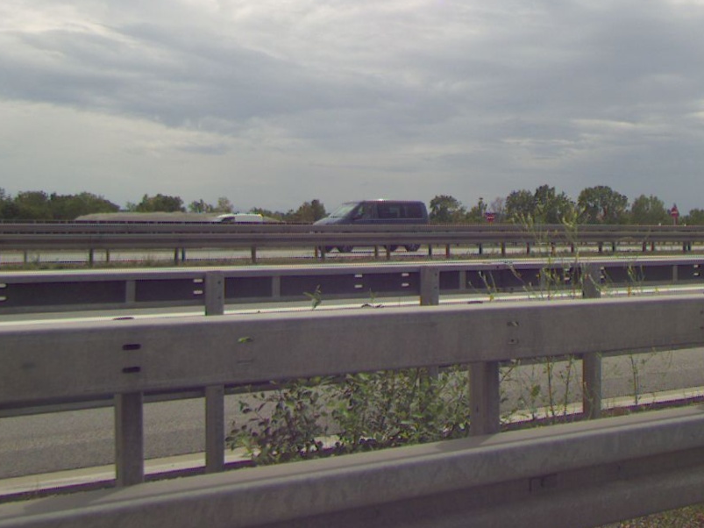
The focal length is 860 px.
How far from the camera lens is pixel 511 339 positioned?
3015 millimetres

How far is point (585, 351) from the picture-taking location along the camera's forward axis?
3.65m

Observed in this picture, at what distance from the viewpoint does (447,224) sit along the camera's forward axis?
28.1 meters

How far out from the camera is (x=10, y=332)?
30.2ft

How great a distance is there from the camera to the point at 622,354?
158 inches

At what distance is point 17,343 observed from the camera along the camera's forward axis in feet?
28.5

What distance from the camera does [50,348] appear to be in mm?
8259

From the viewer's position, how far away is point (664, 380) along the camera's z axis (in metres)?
7.54

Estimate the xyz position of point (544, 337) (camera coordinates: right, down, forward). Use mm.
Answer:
(693, 250, 3110)

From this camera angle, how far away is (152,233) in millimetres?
20515

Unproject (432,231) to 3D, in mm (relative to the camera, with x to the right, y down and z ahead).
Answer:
(2287, -929, 24349)

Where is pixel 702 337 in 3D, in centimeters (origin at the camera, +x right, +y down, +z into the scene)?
(155, 31, 379)
